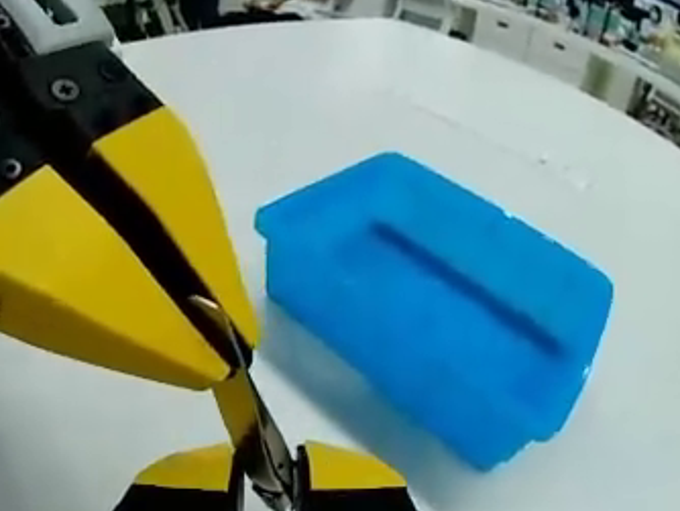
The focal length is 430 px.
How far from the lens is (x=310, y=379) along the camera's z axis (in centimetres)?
20.2

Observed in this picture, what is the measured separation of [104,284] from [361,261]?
0.216 metres

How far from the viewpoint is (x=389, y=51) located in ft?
2.455

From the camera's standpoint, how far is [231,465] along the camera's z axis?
0.281 ft

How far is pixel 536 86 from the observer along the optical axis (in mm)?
752

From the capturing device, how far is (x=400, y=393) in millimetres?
190

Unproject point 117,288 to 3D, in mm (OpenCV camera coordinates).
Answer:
(-33, 5, 57)

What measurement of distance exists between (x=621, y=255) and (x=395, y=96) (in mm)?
341

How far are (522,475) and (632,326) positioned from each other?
165 millimetres

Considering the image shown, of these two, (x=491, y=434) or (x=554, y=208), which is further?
(x=554, y=208)

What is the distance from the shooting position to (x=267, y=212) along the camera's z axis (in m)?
0.210

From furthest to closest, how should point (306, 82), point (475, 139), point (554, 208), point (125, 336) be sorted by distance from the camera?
point (306, 82), point (475, 139), point (554, 208), point (125, 336)

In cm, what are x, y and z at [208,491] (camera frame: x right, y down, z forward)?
(-2.4, 4.8, 7.4)

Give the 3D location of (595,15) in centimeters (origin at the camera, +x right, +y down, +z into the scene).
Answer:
(326.9, -278.4, 395.6)

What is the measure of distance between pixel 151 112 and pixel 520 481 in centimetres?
20.8

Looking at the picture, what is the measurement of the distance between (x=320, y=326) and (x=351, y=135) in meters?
0.260

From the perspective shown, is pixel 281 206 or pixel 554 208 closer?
pixel 281 206

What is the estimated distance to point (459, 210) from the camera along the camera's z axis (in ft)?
0.839

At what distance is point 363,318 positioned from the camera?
186mm

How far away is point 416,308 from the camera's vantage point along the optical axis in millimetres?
244

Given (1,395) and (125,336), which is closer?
(125,336)

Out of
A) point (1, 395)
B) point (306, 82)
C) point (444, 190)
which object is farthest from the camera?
point (306, 82)

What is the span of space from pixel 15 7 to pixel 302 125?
0.373 metres
